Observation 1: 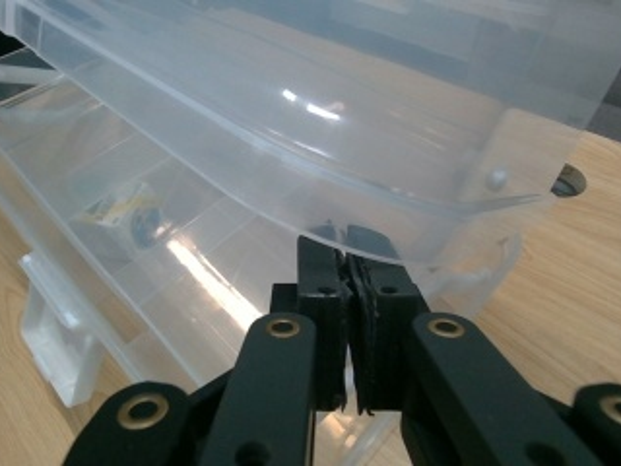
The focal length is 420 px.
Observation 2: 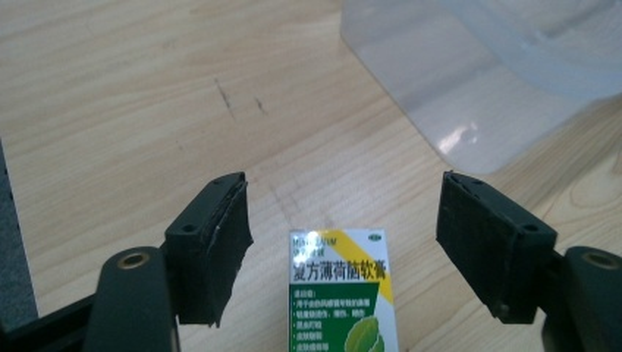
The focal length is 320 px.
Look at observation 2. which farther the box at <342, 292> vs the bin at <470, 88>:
The bin.
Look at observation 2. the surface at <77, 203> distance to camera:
20.0 cm.
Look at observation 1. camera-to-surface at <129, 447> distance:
5.1 cm.
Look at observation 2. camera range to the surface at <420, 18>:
27.2 cm.
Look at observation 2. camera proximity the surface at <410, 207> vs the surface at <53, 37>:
The surface at <410, 207>.
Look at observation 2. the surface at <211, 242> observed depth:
7.4 cm.
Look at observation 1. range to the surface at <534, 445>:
5.0 cm.
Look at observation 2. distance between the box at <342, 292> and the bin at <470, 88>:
19.0 cm.
